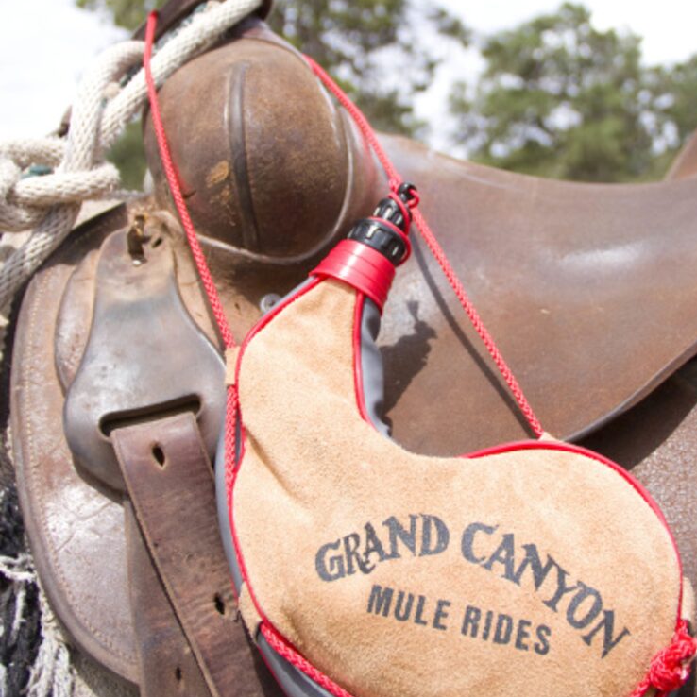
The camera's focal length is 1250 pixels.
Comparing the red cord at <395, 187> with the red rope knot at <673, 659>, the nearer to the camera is the red rope knot.
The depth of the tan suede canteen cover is 0.56 meters.
